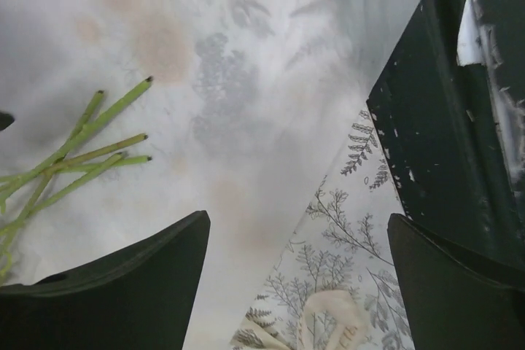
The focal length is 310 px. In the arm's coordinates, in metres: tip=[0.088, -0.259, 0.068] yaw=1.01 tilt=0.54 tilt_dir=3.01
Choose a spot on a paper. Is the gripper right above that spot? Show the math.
Paper: at (235, 109)
Going straight down, the gripper lands at: (323, 173)
Error right in the image ≈ -0.058 m
Error up in the image ≈ 0.038 m
Image right, in the arm's axes = (cos(yaw), sin(yaw)) = (cos(1.01), sin(1.01)) = (0.532, 0.847)
Image up, in the arm's axes = (-sin(yaw), cos(yaw)) = (-0.847, 0.532)
Move = error right × image right + error up × image up = -0.058 × (0.532, 0.847) + 0.038 × (-0.847, 0.532) = (-0.063, -0.029) m
New position = tip + move = (0.088, -0.259) + (-0.063, -0.029) = (0.025, -0.288) m
Length of the move = √((-0.063)² + (-0.029)²) = 0.069 m
Lined up (within 0.02 m)? 0.069 ≥ 0.02, so no
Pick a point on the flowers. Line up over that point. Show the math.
Flowers: at (68, 147)
Going straight down, the gripper lands at: (323, 173)
Error right in the image ≈ -0.195 m
Error up in the image ≈ 0.005 m
Image right, in the arm's axes = (cos(yaw), sin(yaw)) = (cos(1.01), sin(1.01)) = (0.532, 0.847)
Image up, in the arm's axes = (-sin(yaw), cos(yaw)) = (-0.847, 0.532)
Move = error right × image right + error up × image up = -0.195 × (0.532, 0.847) + 0.005 × (-0.847, 0.532) = (-0.108, -0.163) m
New position = tip + move = (0.088, -0.259) + (-0.108, -0.163) = (-0.020, -0.422) m
Length of the move = √((-0.108)² + (-0.163)²) = 0.196 m
Lined up before the move (within 0.02 m)? 0.196 ≥ 0.02, so no
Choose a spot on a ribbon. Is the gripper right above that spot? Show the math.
Ribbon: at (332, 319)
Going straight down, the gripper lands at: (323, 173)
Error right in the image ≈ 0.009 m
Error up in the image ≈ -0.130 m
Image right, in the arm's axes = (cos(yaw), sin(yaw)) = (cos(1.01), sin(1.01)) = (0.532, 0.847)
Image up, in the arm's axes = (-sin(yaw), cos(yaw)) = (-0.847, 0.532)
Move = error right × image right + error up × image up = 0.009 × (0.532, 0.847) + (-0.130) × (-0.847, 0.532) = (0.115, -0.062) m
New position = tip + move = (0.088, -0.259) + (0.115, -0.062) = (0.203, -0.321) m
Length of the move = √(0.115² + (-0.062)²) = 0.131 m
Lined up (within 0.02 m)? 0.131 ≥ 0.02, so no
